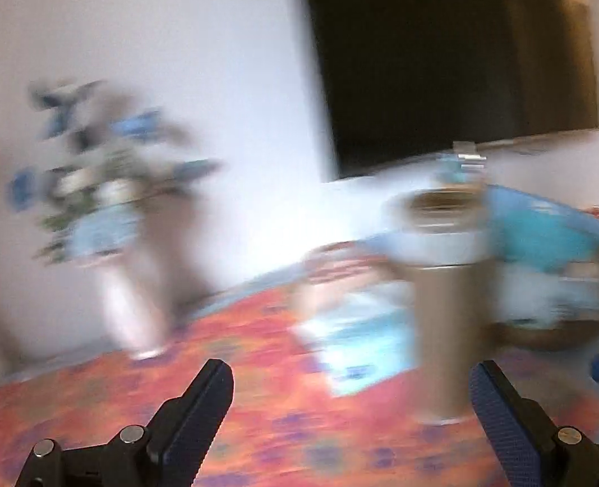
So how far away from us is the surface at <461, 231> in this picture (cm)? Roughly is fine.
19 centimetres.
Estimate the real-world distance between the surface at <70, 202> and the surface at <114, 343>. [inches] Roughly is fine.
10 inches.
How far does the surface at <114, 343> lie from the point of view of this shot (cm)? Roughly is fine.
51 centimetres.
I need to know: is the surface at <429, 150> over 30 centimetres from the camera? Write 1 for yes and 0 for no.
1
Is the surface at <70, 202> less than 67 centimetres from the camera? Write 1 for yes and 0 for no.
1
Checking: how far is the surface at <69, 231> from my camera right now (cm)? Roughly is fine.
38 centimetres.
